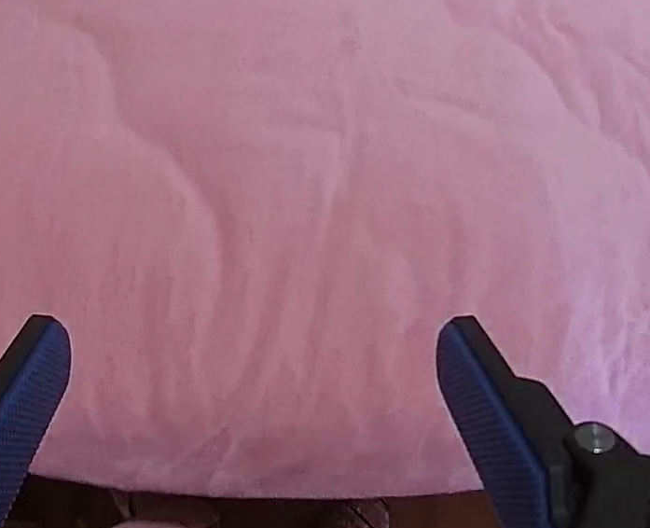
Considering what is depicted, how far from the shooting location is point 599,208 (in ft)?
2.043

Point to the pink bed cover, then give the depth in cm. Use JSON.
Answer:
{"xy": [317, 58], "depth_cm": 66.8}

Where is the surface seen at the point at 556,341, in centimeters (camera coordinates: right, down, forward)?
(24.4, 8.8, 57.1)

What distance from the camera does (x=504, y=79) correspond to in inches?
26.52

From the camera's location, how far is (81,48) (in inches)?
25.79

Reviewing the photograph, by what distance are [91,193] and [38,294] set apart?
0.129 metres

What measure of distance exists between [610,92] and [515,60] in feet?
0.461

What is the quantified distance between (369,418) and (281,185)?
264 mm

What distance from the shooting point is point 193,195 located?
609 millimetres

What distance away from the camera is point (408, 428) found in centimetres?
55.3

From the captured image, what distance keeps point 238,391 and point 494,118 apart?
42.5 centimetres

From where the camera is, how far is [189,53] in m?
0.660

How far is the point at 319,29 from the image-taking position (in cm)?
68.2

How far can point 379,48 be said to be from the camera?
2.228 feet

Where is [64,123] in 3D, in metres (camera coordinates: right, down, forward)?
(-0.312, -0.163, 0.623)
